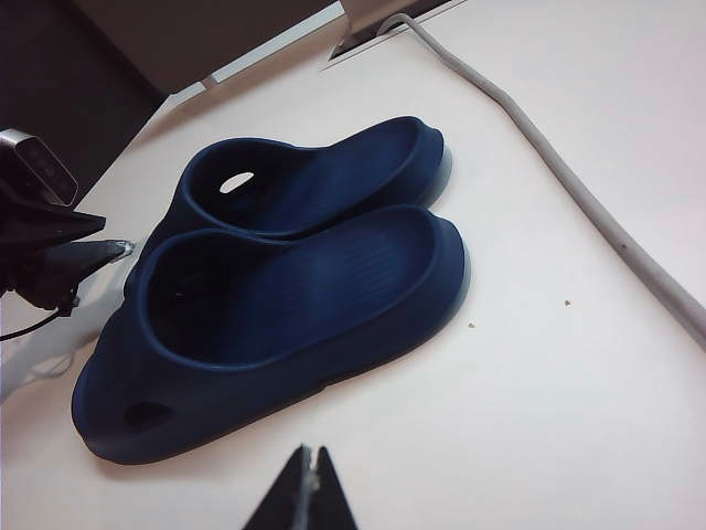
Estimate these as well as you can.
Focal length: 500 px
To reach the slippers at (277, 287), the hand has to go left.
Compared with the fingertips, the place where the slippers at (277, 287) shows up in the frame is higher.
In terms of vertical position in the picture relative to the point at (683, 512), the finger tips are further up.
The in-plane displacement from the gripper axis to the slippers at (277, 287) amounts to 43 mm left and 84 mm down.
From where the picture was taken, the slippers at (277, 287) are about 294 mm away.
